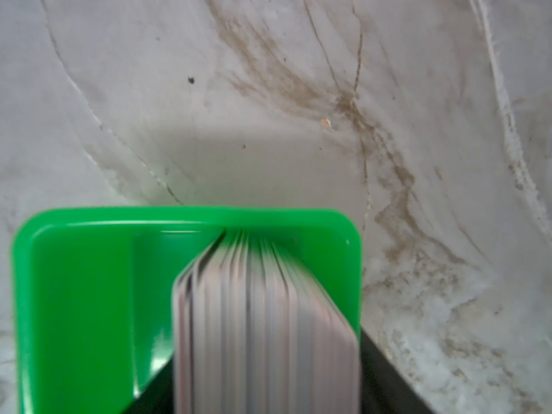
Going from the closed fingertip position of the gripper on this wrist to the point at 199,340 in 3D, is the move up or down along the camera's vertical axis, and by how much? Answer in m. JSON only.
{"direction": "up", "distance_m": 0.020}

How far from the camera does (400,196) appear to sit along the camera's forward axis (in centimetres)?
12.1

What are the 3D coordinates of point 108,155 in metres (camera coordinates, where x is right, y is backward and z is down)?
(-0.071, -0.098, -0.020)

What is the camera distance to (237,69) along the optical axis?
0.105 meters

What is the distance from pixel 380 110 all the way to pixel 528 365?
0.169 metres

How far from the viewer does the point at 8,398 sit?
9.6 cm

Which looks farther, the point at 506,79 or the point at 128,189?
the point at 506,79

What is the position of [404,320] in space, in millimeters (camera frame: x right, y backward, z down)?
(69, -124, 57)

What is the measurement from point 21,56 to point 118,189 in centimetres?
6.0

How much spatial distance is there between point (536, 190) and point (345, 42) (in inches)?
5.46

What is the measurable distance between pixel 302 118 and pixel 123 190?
3.36 inches

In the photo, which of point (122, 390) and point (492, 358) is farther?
point (492, 358)

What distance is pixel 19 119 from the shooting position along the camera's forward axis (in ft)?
0.305

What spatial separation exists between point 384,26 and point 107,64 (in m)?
0.130

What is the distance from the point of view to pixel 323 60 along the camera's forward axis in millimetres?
112

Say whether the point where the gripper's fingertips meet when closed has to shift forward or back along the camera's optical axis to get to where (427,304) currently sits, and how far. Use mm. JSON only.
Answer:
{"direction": "forward", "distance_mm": 32}

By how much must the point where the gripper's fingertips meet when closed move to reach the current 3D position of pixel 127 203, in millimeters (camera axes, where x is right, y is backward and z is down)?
(-64, -6, -51)

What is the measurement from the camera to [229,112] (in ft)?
0.347

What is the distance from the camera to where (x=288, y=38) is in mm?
109

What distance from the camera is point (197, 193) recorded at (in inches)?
4.13

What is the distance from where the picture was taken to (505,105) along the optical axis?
5.10 inches

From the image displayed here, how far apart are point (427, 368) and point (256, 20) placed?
7.46 inches

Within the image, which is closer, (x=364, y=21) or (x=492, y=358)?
(x=364, y=21)

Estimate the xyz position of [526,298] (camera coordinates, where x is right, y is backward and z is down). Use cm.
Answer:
(14.9, -13.7, 5.1)

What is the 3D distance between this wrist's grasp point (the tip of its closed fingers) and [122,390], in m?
0.070
